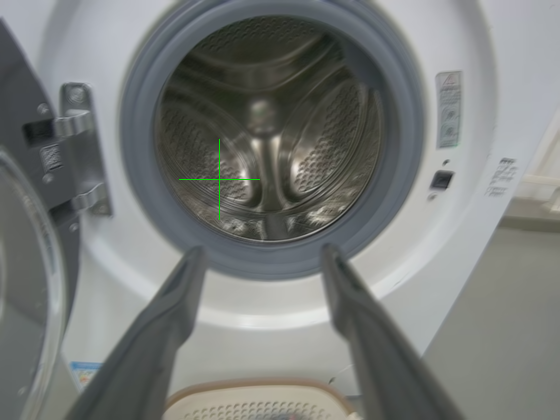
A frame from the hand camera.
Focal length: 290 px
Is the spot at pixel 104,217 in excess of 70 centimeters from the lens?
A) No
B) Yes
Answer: A
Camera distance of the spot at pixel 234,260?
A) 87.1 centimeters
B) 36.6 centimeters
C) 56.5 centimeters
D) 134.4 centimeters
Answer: B
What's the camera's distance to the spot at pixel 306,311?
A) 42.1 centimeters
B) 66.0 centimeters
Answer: A
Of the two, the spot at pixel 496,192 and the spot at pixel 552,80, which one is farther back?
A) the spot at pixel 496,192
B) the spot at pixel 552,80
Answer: A
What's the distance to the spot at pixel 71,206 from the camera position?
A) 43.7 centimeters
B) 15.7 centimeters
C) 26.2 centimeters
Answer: C
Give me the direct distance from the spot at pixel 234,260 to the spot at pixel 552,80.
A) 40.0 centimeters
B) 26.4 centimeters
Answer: A
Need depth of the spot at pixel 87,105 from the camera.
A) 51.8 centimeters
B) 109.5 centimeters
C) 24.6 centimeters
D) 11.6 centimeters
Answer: C
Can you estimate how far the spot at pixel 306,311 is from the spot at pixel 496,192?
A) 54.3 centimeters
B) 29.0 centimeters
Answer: B
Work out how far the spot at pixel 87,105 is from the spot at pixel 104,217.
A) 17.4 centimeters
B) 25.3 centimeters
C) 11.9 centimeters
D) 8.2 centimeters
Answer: C
